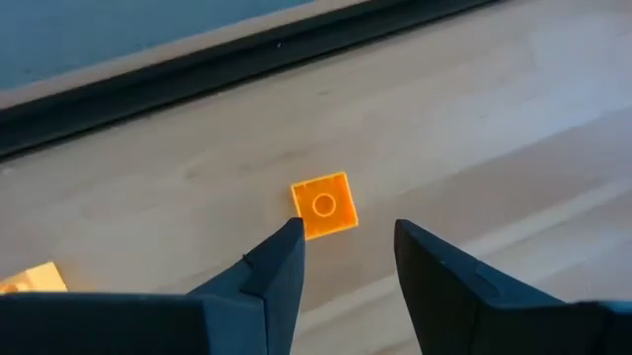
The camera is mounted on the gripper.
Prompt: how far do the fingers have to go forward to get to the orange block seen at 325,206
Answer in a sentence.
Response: Along the gripper's pointing direction, the orange block seen at 325,206 lies ahead of the fingertips by 7.9 cm.

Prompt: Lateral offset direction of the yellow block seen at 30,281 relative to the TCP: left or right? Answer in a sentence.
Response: To bring the tool in line with the yellow block seen at 30,281, nudge it left.

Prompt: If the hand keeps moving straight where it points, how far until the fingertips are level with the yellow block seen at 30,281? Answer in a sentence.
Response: Along where the gripper points, the separation between its tips and the yellow block seen at 30,281 is 3.5 cm.

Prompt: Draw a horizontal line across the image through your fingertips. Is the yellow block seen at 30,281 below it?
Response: Yes.

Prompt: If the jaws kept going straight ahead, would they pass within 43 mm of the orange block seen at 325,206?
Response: yes

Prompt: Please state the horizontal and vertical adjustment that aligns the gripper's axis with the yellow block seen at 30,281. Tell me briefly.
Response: Go 15.5 cm to the left and 4.7 cm down.

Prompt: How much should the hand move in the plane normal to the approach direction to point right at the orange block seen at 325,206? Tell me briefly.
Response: It's 0.7 cm to the left and 2.5 cm down.

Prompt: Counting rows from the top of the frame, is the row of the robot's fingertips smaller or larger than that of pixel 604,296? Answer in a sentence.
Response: The row number is smaller for the robot's fingertips.

